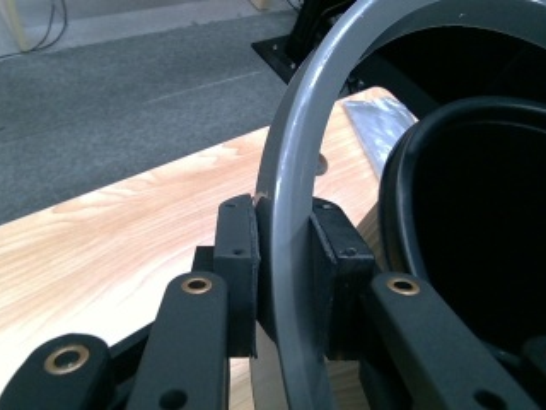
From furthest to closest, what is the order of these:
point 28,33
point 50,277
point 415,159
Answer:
point 28,33 > point 50,277 > point 415,159

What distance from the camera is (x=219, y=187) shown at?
1.581 feet

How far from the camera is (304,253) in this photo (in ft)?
0.291

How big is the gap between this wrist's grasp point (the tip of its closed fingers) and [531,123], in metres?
0.242

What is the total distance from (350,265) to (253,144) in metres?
0.476

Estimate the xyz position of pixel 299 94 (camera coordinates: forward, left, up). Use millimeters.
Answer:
(101, -7, 30)

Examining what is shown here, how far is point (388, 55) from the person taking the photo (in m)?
1.579

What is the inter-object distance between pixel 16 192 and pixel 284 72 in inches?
46.11

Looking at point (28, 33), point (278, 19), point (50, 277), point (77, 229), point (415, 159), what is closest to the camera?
point (415, 159)

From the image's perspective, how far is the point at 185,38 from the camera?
5.442 feet

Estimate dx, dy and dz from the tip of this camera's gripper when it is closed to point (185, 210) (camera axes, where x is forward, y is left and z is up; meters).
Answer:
(0.336, 0.109, 0.000)

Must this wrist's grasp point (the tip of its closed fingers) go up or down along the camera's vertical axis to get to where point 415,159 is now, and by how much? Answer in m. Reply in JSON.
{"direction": "up", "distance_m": 0.031}

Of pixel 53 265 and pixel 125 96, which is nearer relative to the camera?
pixel 53 265

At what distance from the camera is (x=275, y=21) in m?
1.917

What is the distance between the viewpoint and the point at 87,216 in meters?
0.410

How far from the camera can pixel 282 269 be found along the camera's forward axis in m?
0.085

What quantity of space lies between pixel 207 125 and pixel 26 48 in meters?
0.777

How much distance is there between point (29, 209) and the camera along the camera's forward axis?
1050 millimetres

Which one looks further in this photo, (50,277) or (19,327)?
(50,277)

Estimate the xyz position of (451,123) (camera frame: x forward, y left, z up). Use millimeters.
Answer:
(241, -112, 51)

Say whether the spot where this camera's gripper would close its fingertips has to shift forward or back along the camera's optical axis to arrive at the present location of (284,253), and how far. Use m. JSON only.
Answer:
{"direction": "back", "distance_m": 0.027}

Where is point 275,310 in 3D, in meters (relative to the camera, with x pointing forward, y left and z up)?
(0.082, 0.000, -0.023)

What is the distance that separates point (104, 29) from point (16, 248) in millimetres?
1505

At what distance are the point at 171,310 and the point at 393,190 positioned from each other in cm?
14.8

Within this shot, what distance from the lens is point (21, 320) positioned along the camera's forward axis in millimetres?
336

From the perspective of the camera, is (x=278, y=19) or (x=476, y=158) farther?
(x=278, y=19)

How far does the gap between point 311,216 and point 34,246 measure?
1.278 ft
